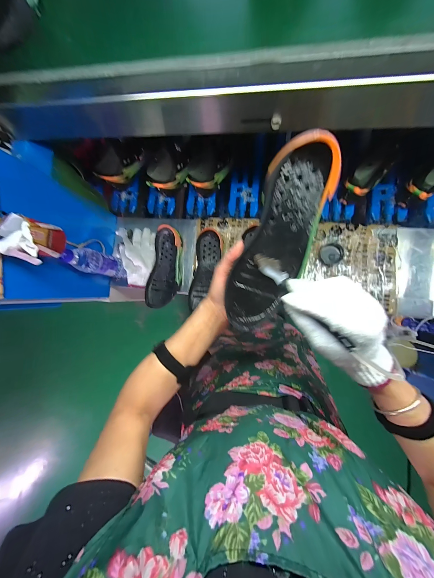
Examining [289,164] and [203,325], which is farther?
[203,325]

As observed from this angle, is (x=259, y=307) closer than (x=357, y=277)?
Yes

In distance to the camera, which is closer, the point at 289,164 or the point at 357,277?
the point at 289,164

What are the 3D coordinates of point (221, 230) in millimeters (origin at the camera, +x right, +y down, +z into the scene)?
(13, -179, 674)

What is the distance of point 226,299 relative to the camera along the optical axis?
1.087 feet

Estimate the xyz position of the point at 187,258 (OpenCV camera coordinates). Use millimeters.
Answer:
(-95, -97, 697)

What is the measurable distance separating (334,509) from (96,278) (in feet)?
2.387

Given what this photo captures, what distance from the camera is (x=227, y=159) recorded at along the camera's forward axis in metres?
0.635

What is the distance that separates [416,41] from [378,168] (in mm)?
323

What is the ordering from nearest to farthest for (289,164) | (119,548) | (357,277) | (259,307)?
1. (119,548)
2. (289,164)
3. (259,307)
4. (357,277)

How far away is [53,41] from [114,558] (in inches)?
27.14

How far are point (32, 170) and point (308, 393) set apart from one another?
0.719m

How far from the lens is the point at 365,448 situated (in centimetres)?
47.4

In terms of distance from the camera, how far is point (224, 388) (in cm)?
39.4

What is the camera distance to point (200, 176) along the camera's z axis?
62.1cm

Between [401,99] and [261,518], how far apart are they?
101.0 centimetres

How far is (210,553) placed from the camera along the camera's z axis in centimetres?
14.8

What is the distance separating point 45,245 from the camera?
1.405 ft

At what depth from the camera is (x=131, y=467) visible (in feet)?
0.797

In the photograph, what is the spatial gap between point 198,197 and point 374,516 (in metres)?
0.750

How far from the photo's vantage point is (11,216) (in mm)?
389

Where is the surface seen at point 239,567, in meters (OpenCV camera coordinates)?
(0.015, 0.181, 0.142)

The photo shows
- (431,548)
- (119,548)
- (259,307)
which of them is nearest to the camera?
(119,548)
